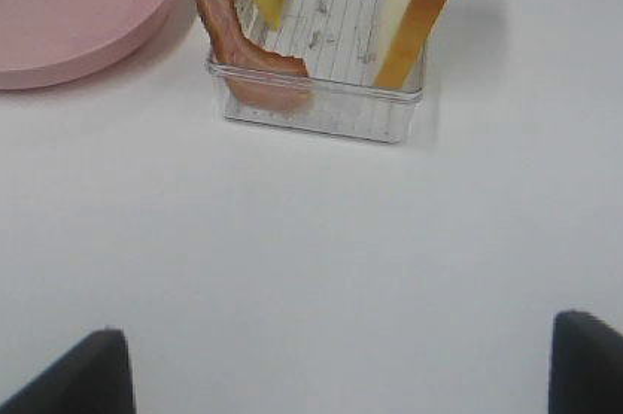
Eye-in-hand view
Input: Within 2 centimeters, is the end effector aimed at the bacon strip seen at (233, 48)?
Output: no
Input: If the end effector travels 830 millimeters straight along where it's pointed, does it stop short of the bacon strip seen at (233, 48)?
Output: no
